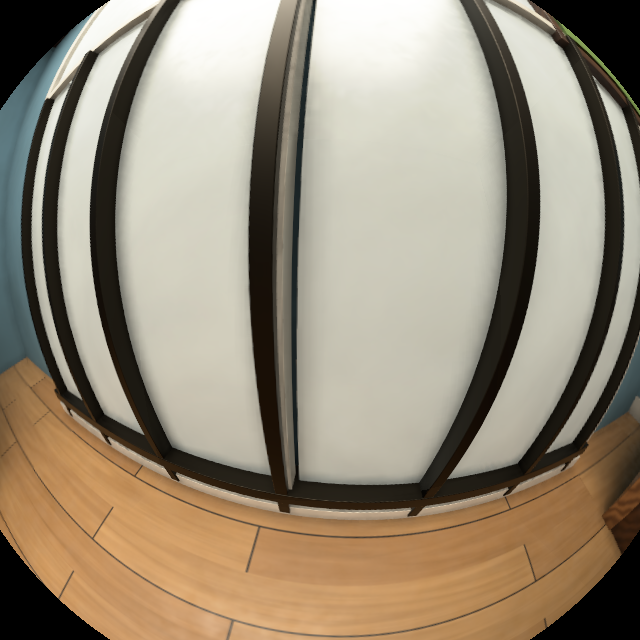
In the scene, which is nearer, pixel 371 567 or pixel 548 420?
pixel 371 567

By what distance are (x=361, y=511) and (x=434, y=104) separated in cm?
67.7

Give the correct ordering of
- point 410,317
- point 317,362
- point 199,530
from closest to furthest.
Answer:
point 410,317 → point 317,362 → point 199,530

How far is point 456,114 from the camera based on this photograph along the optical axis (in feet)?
0.514

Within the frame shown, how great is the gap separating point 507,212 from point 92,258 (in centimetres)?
56.5

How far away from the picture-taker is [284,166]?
18.3 centimetres

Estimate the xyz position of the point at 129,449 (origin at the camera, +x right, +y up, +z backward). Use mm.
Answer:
(-521, -354, -406)

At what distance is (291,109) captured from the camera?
16.2 centimetres

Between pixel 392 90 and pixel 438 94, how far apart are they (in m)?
0.058

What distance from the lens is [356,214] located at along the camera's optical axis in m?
0.216

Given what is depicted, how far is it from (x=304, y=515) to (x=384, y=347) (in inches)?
16.88

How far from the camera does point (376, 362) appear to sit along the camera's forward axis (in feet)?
0.885

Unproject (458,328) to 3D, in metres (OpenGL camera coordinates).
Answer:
(0.168, -0.010, -0.245)

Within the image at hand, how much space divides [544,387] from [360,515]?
1.462 feet

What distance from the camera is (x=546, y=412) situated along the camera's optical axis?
0.920 feet

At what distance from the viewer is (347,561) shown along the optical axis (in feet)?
0.903

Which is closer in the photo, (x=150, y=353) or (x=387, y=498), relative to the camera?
(x=150, y=353)

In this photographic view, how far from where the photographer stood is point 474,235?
0.207 m

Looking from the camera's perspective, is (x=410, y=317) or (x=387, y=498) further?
(x=387, y=498)

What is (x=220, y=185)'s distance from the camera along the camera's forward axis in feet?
0.703

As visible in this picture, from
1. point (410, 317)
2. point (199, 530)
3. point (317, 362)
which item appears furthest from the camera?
point (199, 530)

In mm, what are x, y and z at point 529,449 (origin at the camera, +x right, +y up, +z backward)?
(485, -300, -314)

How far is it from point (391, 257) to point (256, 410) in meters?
0.276
